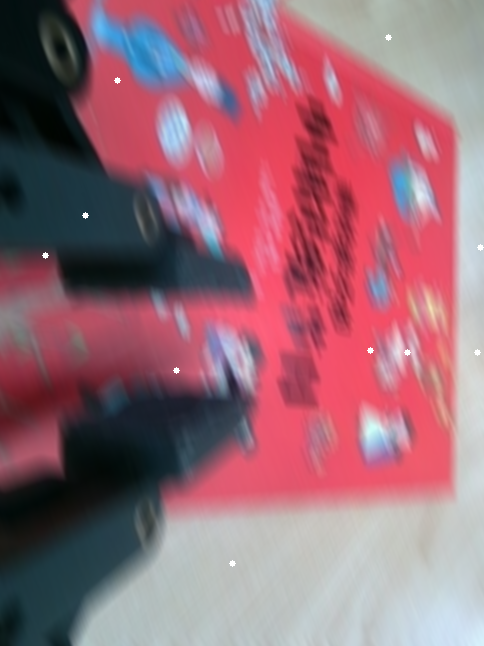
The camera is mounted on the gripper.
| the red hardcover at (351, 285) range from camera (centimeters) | 16.6 |
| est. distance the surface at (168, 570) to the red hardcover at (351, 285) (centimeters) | 11.4 |
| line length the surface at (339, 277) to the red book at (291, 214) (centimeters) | 3.0 |
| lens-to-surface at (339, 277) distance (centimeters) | 16.3 |
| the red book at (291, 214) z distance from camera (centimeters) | 15.2 |
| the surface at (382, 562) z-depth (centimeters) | 18.1 |
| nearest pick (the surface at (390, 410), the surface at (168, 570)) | surface at (168, 570) |
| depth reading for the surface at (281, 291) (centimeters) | 14.8 |
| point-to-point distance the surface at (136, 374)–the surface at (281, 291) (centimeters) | 5.6 |
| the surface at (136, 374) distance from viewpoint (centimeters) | 12.0 |
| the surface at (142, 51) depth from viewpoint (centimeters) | 12.7 |
